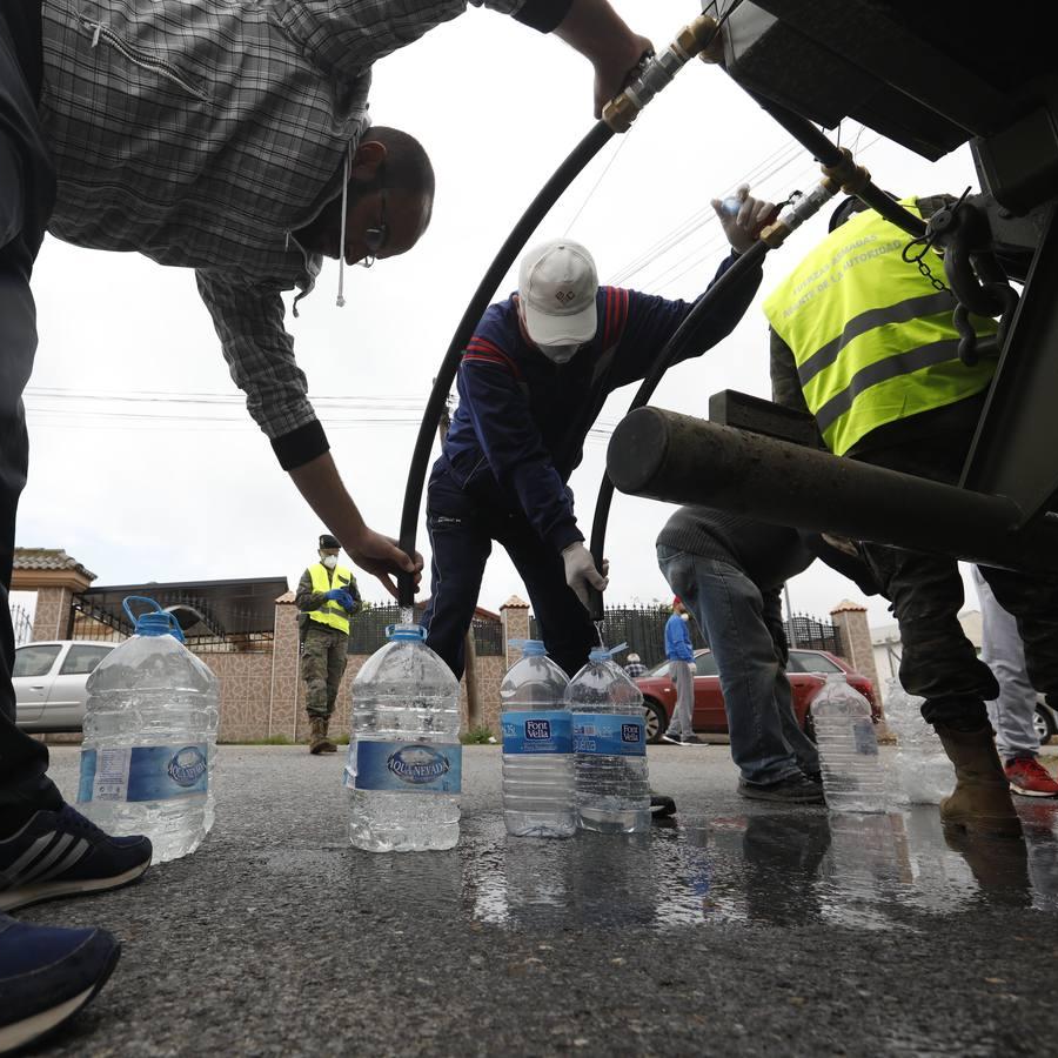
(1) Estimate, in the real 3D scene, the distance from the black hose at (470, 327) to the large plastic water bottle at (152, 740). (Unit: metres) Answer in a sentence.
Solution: Taking depth into account, the black hose at (470, 327) and the large plastic water bottle at (152, 740) are 0.838 m apart.
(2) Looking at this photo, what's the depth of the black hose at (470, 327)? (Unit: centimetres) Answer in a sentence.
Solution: The camera sees the black hose at (470, 327) at a depth of 151.9 cm.
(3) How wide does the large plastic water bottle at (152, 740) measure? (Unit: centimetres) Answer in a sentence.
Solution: The real width of the large plastic water bottle at (152, 740) is roughly 18.5 cm.
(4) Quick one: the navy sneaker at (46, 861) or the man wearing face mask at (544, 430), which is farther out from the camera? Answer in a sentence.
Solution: Of the man wearing face mask at (544, 430) and the navy sneaker at (46, 861), the camera is farther from the man wearing face mask.
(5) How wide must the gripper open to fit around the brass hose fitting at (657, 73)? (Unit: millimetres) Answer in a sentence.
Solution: The real width of the brass hose fitting at (657, 73) is roughly 36 mm.
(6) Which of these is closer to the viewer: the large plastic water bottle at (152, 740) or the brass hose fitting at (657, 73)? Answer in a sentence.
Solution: Of the large plastic water bottle at (152, 740) and the brass hose fitting at (657, 73), the camera is closer to the brass hose fitting.
